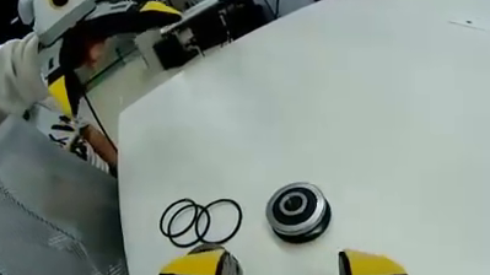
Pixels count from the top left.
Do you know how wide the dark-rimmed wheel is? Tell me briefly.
Measured across, the dark-rimmed wheel comes to 0.041 m.
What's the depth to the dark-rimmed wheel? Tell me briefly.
Relative to the camera, the dark-rimmed wheel sits at a depth of 0.163 m.
